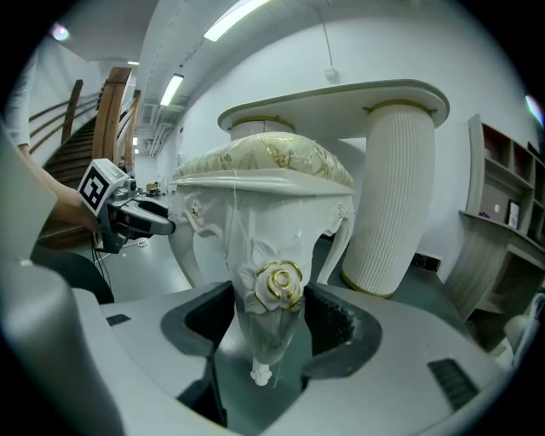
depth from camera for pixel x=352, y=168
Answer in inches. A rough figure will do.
31

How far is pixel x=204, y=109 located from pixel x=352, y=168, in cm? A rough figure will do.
257

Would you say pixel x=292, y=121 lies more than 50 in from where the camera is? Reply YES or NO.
NO

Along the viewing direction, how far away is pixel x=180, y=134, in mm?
2637

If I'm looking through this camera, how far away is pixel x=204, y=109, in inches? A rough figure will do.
69

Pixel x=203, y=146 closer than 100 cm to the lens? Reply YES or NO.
NO

